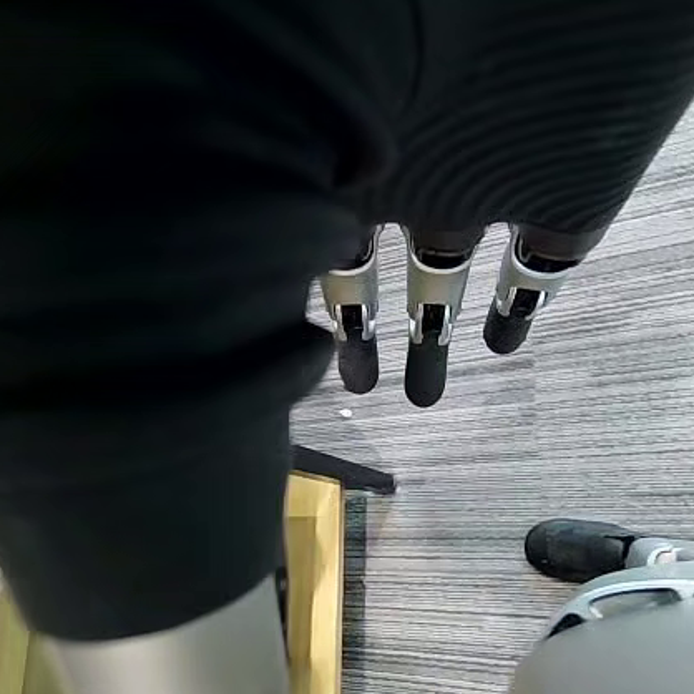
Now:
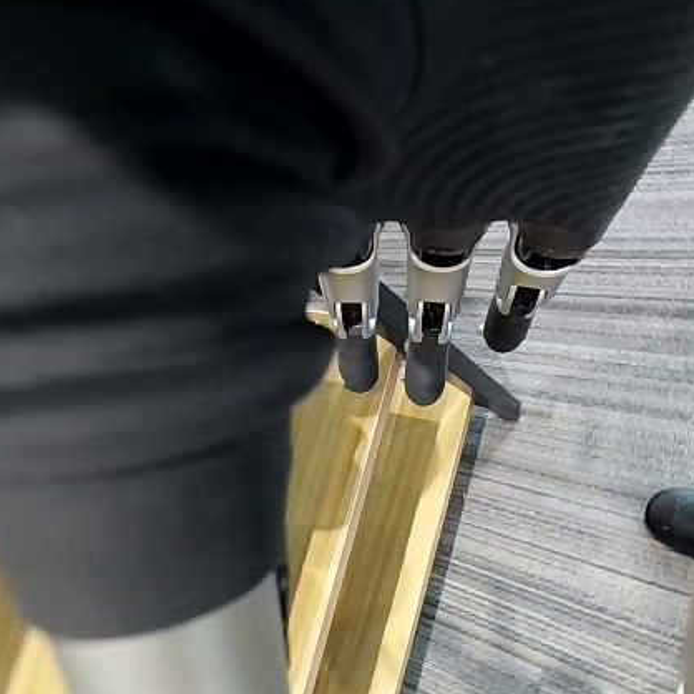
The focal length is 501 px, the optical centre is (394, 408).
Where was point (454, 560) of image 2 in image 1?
[368, 649]
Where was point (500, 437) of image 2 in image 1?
[383, 512]
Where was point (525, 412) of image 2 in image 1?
[400, 483]
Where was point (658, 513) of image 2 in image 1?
[535, 549]
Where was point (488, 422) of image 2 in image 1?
[369, 500]
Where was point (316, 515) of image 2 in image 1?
hidden
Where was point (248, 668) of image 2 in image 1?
on the gripper
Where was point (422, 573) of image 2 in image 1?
[332, 673]
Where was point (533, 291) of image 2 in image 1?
on the gripper
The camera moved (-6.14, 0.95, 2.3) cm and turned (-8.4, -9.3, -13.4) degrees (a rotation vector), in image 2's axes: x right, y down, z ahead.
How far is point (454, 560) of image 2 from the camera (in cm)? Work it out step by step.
Match in image 1: (368, 649)
Lens distortion: small
Without the rotation = (368, 649) rotated by (8.4, 9.3, 13.4) degrees = (404, 561)
Parallax in x = 404 - 454 = -50 px
Pixels from centre = 404 - 394 = 10 px
Depth = (focal length * move right - pixels from centre * move ahead) / parallax = (501 * (-6.14) - 10 * 2.3) / (-50) = (-3076.14 - 23) / (-50) = -3099.14 / (-50) = 62.0 cm
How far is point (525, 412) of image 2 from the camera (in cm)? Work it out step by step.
Match in image 1: (400, 483)
Lens distortion: small
Without the rotation = (400, 483) rotated by (8.4, 9.3, 13.4) degrees = (472, 419)
Parallax in x = 472 - 525 = -53 px
Pixels from centre = 472 - 394 = 78 px
Depth = (focal length * move right - pixels from centre * move ahead) / parallax = (501 * (-6.14) - 78 * 2.3) / (-53) = (-3076.14 - 179.4) / (-53) = -3255.54 / (-53) = 61.4 cm
